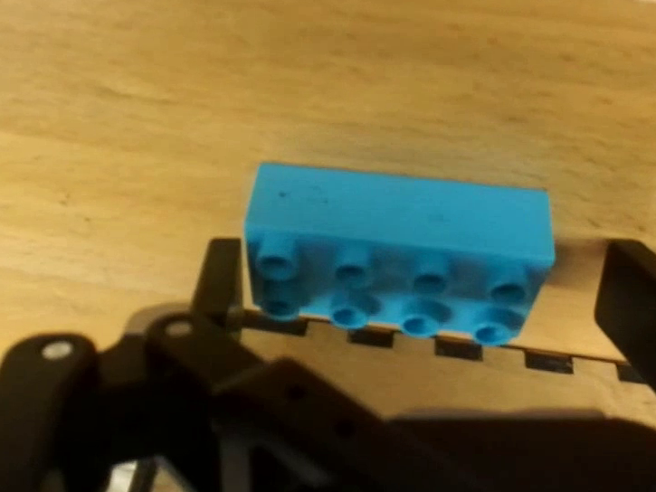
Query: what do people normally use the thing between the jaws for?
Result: Building toy structures
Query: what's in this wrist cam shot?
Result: A light-blue toy brick with eight studs sits on a wooden surface between the black jaws of a gripper.
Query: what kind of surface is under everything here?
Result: Light wood-grain surface
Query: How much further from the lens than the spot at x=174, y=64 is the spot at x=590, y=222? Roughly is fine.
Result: Looks like 2 centimeters.
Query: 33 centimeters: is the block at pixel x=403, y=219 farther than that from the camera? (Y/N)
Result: N
